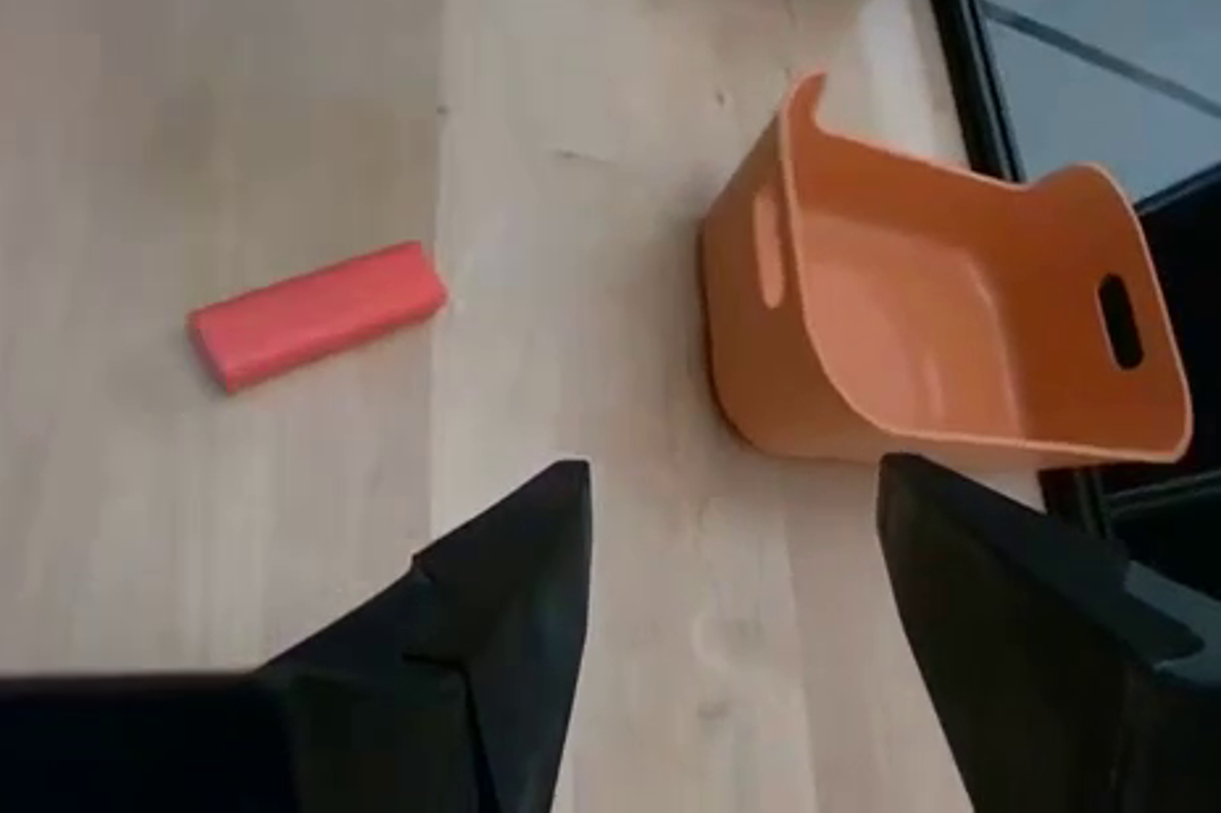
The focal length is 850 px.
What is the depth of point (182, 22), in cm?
28.8
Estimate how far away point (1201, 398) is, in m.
1.305
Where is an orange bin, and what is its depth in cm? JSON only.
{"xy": [938, 314], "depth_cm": 42.0}
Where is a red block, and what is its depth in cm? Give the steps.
Location: (335, 309)
Edge pixels: (203, 355), (432, 268)
Apparent size = √((432 − 203)² + (355 − 268)²) = 245 px
True size ≈ 7.4 cm
Distance = focal length × true size ÷ apparent size = 850 × 7.4 ÷ 245 = 25.7 cm
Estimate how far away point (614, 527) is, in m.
0.302
